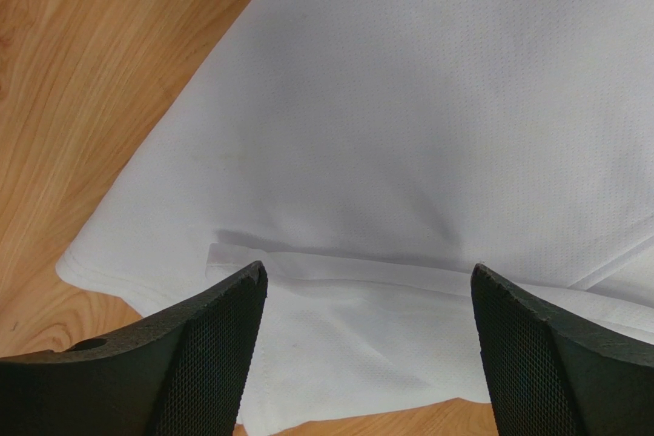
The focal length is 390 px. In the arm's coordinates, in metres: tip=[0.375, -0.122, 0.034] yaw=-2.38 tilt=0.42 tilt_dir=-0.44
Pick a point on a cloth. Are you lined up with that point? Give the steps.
Cloth: pixel (397, 141)
Going straight down, the gripper lands at: (377, 240)
Gap right in the image ≈ 0.007 m
Gap up in the image ≈ 0.045 m
Image right, in the arm's axes = (cos(yaw), sin(yaw)) = (cos(-2.38), sin(-2.38)) = (-0.724, -0.690)
Image up, in the arm's axes = (-sin(yaw), cos(yaw)) = (0.690, -0.724)
Move = gap right * image right + gap up * image up = 0.007 * (-0.724, -0.690) + 0.045 * (0.690, -0.724) = (0.026, -0.037) m
Target = tip + move = (0.375, -0.122) + (0.026, -0.037) = (0.401, -0.159) m
Length of the move = sqrt(0.026^2 + (-0.037)^2) = 0.045 m
Lined up (within 0.02 m)? 0.045 >= 0.02, so no
